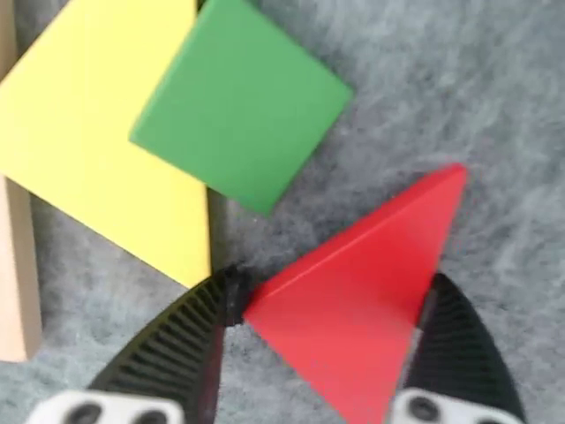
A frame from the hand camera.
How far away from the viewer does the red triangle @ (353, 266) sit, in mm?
About 102 mm
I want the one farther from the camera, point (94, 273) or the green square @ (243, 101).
Point (94, 273)
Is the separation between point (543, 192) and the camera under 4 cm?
No
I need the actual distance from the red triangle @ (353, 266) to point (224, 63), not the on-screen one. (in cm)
About 5.7 cm
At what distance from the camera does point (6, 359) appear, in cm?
About 11.8 cm
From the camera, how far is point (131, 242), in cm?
About 10.2 cm
